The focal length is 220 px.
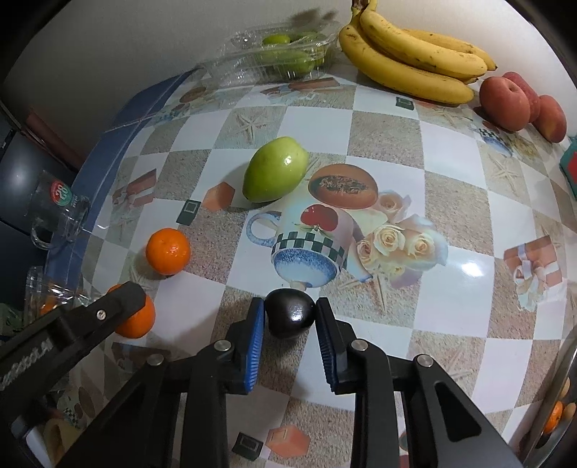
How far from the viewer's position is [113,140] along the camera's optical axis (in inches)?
12.35

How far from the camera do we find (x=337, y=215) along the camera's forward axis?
155 millimetres

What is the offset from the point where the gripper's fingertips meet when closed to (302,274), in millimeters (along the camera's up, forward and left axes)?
(19, 19, -9)

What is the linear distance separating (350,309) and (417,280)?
0.163 ft

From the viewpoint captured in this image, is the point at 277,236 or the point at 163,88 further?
the point at 163,88

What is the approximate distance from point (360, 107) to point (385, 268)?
0.534ft

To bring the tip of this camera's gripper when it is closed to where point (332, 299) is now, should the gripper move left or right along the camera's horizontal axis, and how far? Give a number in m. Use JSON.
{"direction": "right", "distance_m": 0.028}

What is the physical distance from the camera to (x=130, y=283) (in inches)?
4.37

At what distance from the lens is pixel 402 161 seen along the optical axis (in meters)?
0.155

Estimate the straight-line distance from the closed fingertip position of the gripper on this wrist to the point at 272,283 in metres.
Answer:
0.027

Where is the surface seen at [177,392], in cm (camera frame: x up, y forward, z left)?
(-5.4, 6.2, 4.1)

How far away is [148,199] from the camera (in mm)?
209

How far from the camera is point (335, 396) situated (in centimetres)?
11.7

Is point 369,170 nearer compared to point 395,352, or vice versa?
point 395,352

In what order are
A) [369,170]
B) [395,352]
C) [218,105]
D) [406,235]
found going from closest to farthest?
[395,352]
[406,235]
[369,170]
[218,105]

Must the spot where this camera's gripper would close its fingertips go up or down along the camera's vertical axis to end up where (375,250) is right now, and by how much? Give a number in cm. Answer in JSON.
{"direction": "up", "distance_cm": 3.5}

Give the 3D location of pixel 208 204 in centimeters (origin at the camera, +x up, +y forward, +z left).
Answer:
(3.8, 18.4, 6.9)

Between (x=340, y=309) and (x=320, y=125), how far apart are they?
0.162m

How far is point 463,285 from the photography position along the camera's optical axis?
118 millimetres

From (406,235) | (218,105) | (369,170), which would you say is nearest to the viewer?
(406,235)

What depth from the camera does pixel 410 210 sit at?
0.470ft

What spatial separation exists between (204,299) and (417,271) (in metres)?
0.155

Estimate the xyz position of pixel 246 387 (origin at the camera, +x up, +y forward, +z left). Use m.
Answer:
(-0.048, 0.064, 0.014)

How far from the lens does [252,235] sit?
165mm

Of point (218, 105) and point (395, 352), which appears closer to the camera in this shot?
point (395, 352)

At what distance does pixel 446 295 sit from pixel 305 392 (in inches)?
4.52

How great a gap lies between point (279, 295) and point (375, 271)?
66 millimetres
